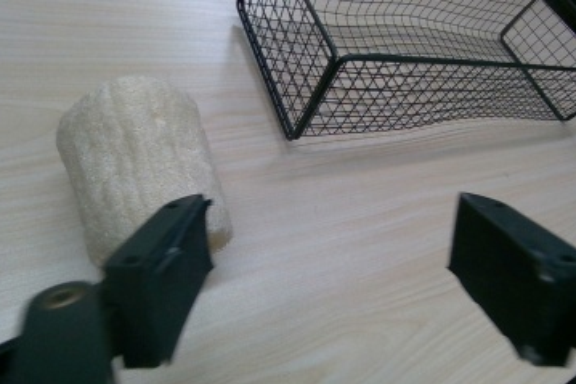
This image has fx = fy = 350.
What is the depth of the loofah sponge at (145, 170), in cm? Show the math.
Real size: about 5.8 cm
Edge pixels: (74, 192), (209, 152)
Size in pixels = sqrt((209 - 74)^2 + (192 - 152)^2) = 141 px
Distance from the camera = focal length * real size / size in pixels = 350 * 5.8 / 141 = 14.4 cm
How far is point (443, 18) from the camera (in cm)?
42.6
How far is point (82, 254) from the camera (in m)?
0.172
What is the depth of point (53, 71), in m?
0.214
